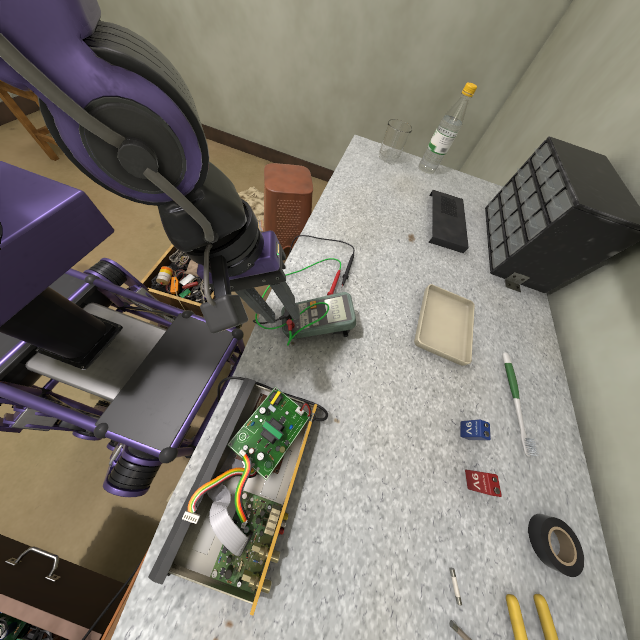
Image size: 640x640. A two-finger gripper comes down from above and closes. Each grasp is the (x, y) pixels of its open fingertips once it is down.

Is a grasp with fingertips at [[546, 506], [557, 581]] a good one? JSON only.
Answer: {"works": true}

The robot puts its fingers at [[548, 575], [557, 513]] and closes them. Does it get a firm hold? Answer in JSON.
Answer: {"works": true}

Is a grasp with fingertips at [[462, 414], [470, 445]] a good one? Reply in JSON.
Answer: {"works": true}

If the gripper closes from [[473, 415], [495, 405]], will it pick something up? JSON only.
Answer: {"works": false, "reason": "finger_hits_object"}

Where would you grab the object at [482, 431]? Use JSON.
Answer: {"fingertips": [[462, 407], [480, 454]]}

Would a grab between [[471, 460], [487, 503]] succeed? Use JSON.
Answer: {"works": true}

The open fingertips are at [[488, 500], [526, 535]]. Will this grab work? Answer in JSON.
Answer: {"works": false, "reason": "misses"}

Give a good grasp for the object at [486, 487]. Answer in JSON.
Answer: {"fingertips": [[461, 466], [496, 497]]}

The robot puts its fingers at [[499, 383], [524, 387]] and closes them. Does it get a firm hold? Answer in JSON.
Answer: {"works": true}

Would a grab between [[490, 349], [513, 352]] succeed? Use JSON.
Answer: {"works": false, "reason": "slips"}

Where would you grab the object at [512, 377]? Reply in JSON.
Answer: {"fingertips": [[497, 384], [528, 393]]}

